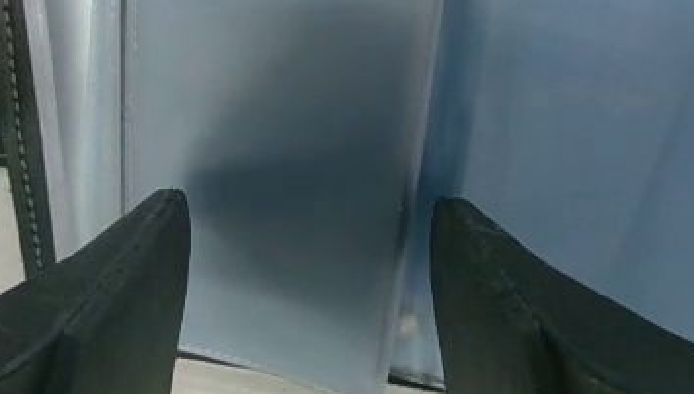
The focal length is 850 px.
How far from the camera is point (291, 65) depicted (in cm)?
14.0

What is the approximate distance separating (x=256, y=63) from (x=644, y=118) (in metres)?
0.06

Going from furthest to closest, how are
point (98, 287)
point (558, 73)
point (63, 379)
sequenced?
point (558, 73)
point (98, 287)
point (63, 379)

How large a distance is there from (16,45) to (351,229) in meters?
0.07

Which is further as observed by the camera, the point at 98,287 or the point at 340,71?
the point at 340,71

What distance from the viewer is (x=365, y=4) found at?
0.437 feet

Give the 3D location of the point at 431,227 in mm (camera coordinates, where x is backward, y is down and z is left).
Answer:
(-146, 5, -14)

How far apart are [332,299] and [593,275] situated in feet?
0.16

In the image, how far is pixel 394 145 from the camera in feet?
0.47

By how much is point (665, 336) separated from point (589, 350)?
1.2cm

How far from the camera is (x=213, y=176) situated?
15.4 centimetres

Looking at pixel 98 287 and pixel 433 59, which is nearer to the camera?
pixel 98 287

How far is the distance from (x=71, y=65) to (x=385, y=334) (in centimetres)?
7.7

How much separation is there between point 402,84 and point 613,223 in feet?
0.14

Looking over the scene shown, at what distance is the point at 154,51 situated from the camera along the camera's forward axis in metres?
0.14

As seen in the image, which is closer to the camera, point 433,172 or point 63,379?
point 63,379

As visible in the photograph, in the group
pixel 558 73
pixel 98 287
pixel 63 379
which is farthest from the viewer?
pixel 558 73

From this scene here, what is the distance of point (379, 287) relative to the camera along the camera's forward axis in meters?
0.16

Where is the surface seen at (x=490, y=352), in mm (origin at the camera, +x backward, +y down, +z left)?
(-101, 18, -17)

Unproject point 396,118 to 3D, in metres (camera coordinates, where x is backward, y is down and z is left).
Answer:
(-0.142, -0.013, -0.008)

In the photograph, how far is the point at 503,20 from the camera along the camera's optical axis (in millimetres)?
134

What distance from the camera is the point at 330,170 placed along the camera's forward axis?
0.489 feet

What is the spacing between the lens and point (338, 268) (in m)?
0.16
